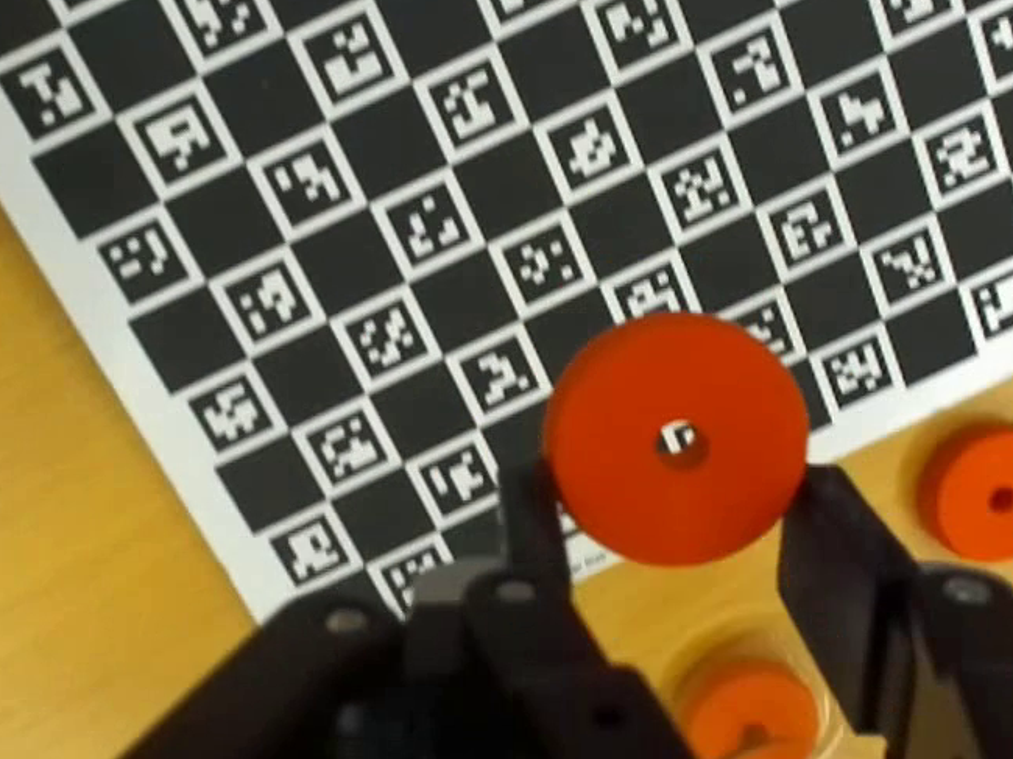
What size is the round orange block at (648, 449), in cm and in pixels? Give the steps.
Real size ≈ 3.6 cm
Endpoints: (555, 482), (801, 397)
Apparent size = √((801 − 555)² + (482 − 397)²) = 260 px
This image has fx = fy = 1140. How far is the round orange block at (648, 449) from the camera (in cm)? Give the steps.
Distance from the camera = focal length × real size / apparent size = 1140 × 3.6 / 260 = 15.8 cm
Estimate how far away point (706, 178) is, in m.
0.261
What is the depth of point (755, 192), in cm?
26.4
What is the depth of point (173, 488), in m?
0.279
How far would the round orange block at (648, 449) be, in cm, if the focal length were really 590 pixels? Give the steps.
Distance from the camera = focal length × real size / apparent size = 590 × 3.6 / 260 = 8.2 cm
